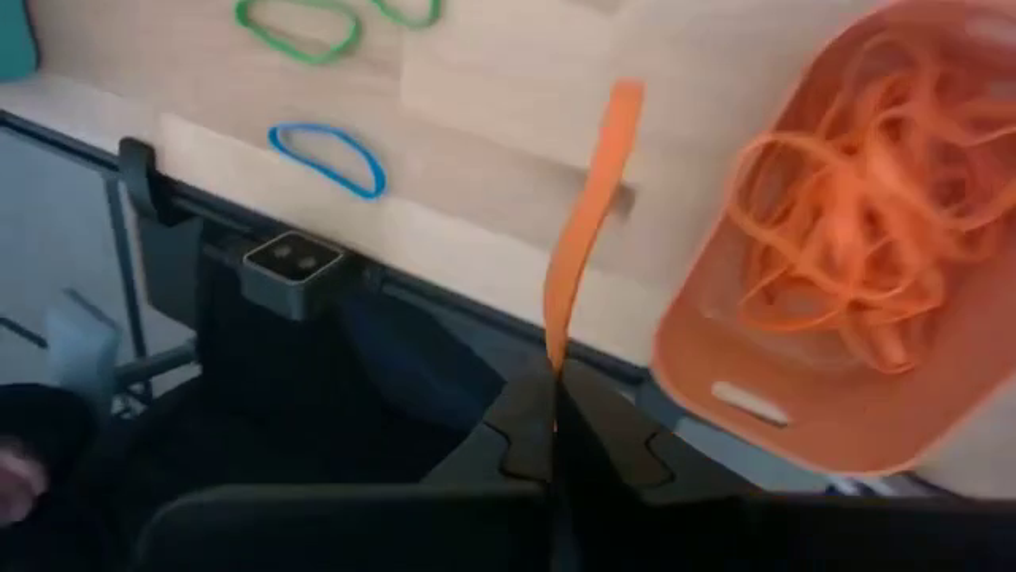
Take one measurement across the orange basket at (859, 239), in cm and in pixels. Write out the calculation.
Physical size ≈ 15.9 cm
Edge pixels: (835, 38), (835, 471)
Apparent size = 471 - 38 = 433 px
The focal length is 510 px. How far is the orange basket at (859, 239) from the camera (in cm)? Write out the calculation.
Depth = focal length · physical size / apparent size = 510 · 15.9 / 433 = 18.7 cm
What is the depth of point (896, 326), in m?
0.193
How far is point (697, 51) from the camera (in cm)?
20.7
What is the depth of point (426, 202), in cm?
28.5
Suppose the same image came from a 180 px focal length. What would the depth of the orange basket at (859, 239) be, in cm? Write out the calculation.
Depth = focal length · physical size / apparent size = 180 · 15.9 / 433 = 6.6 cm
